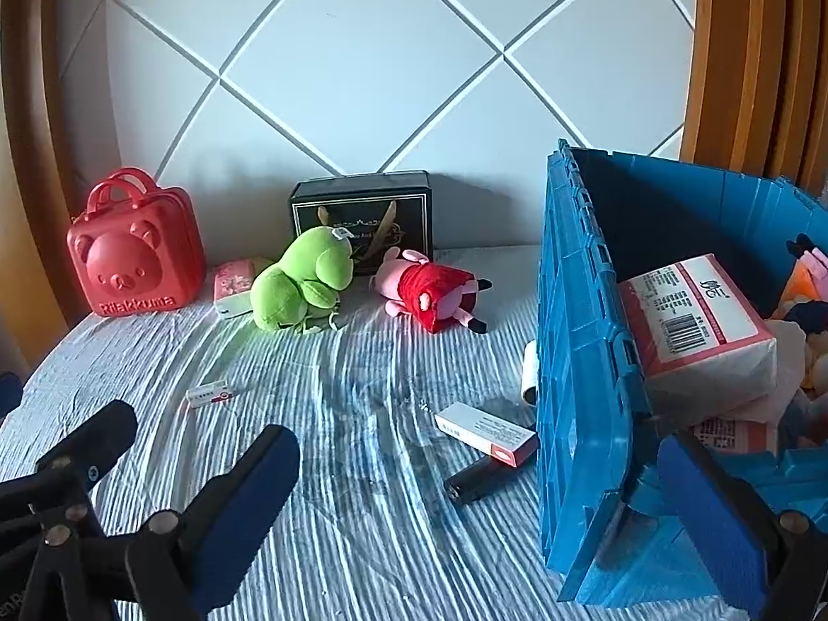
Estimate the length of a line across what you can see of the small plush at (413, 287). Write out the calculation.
Actual size ~ 18.2 cm
Edges: (377, 273), (471, 311)
Size in the image = sqrt((471 - 377)**2 + (311 - 273)**2) = 101 px
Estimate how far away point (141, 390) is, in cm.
55.7
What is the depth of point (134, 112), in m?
0.677
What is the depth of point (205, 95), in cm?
70.9
